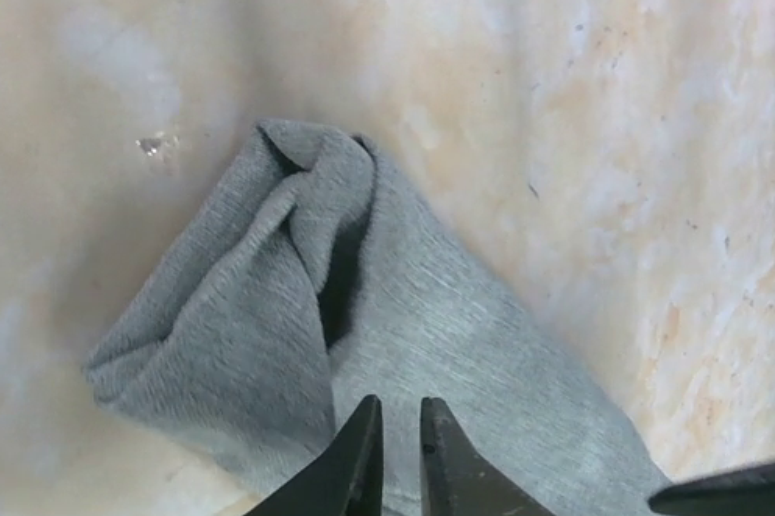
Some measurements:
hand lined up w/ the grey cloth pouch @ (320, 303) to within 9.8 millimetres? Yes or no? no
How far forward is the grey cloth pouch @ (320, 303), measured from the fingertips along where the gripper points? Roughly 38 millimetres ahead of the tips.
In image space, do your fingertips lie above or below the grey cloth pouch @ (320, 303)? In the 2D image, the fingertips are below the grey cloth pouch @ (320, 303).
